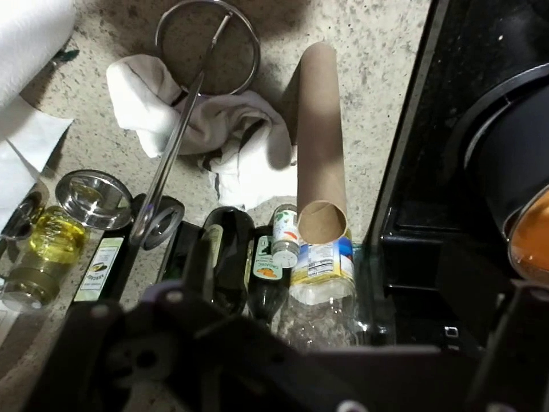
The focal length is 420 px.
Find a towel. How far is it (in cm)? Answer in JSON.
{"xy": [238, 129], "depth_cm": 56.2}
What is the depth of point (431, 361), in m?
0.093
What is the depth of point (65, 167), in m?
0.695
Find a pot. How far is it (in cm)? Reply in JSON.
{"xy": [537, 159], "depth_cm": 41.3}
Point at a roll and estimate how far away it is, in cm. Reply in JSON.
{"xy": [322, 182], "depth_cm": 33.4}
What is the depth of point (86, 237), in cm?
78.6
